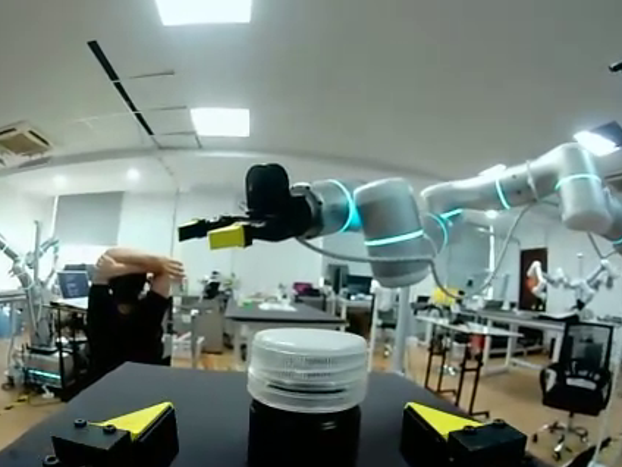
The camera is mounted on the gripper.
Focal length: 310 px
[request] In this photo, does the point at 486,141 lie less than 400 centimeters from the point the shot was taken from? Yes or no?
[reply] yes
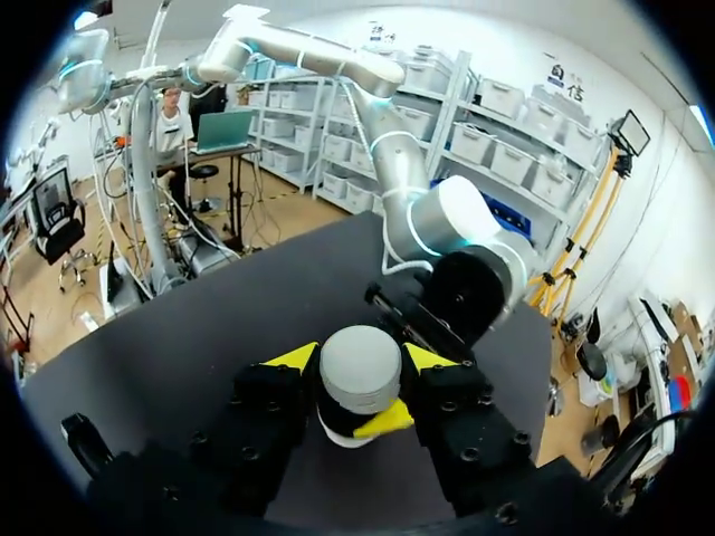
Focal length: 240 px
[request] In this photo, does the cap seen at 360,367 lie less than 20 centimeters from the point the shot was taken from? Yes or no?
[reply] yes
